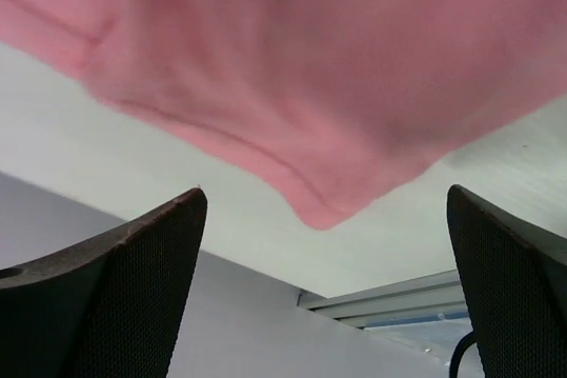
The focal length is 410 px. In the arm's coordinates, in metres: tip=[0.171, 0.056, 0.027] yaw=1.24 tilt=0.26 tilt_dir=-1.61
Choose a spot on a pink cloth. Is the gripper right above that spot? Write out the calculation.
Pink cloth: at (331, 37)
Going straight down, the gripper lands at: (336, 146)
Offset right in the image ≈ -0.002 m
Offset up in the image ≈ 0.054 m
Image right, in the arm's axes = (cos(yaw), sin(yaw)) = (cos(1.24), sin(1.24)) = (0.325, 0.946)
Image up, in the arm's axes = (-sin(yaw), cos(yaw)) = (-0.946, 0.325)
Move = offset right × image right + offset up × image up = -0.002 × (0.325, 0.946) + 0.054 × (-0.946, 0.325) = (-0.052, 0.016) m
New position = tip + move = (0.171, 0.056) + (-0.052, 0.016) = (0.119, 0.072) m
Length of the move = √((-0.052)² + 0.016²) = 0.054 m
Lined up (within 0.02 m)? 0.054 ≥ 0.02, so no
